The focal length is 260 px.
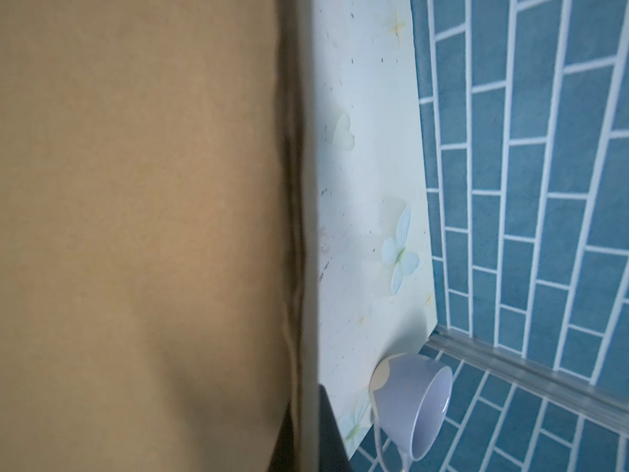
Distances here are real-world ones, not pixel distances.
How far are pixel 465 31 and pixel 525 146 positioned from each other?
0.14 m

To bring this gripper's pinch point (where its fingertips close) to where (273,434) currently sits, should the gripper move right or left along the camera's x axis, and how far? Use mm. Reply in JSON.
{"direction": "left", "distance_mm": 26}

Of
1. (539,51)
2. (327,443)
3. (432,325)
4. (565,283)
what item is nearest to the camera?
(327,443)

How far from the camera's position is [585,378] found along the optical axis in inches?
16.35

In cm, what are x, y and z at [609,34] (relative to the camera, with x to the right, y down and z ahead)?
(26.1, -16.8, 25.5)

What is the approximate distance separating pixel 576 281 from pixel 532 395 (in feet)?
0.70

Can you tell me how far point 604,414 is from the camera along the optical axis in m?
0.39

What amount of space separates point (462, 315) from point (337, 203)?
0.39m

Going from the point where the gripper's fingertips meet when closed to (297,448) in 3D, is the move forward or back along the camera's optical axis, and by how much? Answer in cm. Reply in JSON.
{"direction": "back", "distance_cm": 2.7}

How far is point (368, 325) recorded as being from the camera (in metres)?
0.35

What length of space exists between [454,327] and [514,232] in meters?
0.24

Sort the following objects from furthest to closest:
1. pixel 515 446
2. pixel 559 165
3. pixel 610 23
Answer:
pixel 515 446 → pixel 559 165 → pixel 610 23

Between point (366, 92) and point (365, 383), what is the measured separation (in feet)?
1.14

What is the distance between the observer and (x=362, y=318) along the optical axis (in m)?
0.34

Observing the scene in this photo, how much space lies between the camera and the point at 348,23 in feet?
0.84

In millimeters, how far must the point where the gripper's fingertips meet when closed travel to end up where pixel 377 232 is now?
266

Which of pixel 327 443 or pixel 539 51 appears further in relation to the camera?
pixel 539 51

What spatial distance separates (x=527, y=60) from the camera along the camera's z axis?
0.977ft

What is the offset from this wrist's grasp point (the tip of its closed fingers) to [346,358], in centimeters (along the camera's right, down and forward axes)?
(4.4, 8.9, 23.8)

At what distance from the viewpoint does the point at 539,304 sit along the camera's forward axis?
408 millimetres

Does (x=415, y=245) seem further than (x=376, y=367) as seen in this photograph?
Yes

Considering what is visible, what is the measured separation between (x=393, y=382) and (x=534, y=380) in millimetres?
285

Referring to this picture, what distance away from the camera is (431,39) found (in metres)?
0.35

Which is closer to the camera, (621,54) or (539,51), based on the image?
(621,54)

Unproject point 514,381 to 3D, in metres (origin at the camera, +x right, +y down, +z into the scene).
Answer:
(0.347, 0.238, 0.467)

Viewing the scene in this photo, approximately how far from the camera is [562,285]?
37.4 centimetres

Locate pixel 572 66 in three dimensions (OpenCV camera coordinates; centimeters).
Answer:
(25.2, -15.6, 27.8)
